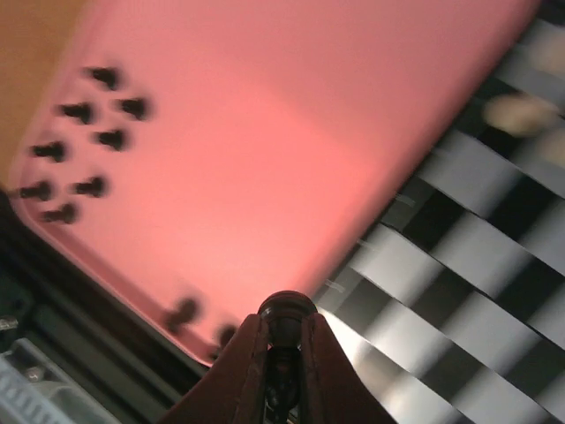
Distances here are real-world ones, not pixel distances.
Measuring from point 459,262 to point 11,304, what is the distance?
0.328 meters

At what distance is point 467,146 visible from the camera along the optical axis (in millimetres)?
185

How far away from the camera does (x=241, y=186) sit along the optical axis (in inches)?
8.92

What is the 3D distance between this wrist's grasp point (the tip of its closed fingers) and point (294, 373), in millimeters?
11

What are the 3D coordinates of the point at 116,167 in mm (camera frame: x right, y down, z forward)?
(-118, -31, 244)

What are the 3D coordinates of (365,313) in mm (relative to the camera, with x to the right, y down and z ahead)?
(50, 61, 207)

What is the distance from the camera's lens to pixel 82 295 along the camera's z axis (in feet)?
0.899

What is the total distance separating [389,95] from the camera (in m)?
0.202

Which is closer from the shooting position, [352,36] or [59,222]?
[352,36]

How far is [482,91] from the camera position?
18.1cm

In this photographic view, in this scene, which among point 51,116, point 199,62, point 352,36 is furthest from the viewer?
point 51,116

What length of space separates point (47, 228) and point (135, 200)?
2.87 inches

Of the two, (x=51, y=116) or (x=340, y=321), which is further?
(x=51, y=116)

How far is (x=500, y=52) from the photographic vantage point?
0.587 ft

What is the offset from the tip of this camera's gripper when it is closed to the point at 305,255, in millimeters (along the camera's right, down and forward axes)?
(14, -5, 127)

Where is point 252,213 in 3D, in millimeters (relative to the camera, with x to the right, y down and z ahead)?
(-20, 1, 227)

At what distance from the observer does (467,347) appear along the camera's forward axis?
0.196m

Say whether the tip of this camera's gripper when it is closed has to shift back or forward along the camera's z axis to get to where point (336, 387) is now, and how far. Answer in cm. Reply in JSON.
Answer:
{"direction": "back", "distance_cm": 3.8}

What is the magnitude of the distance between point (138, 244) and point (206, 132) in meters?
0.095

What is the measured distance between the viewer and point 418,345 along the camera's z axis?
20.2 cm

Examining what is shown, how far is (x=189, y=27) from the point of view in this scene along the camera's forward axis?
0.222m

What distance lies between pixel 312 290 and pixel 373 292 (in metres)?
0.036

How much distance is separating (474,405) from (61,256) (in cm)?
30.5

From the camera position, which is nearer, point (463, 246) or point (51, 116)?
point (463, 246)

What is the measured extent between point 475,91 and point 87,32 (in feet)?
0.831

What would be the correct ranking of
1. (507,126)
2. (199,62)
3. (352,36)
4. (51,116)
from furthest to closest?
1. (51,116)
2. (199,62)
3. (352,36)
4. (507,126)

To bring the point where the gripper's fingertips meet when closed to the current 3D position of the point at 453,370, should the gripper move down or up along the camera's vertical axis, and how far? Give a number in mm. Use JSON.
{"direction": "down", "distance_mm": 59}
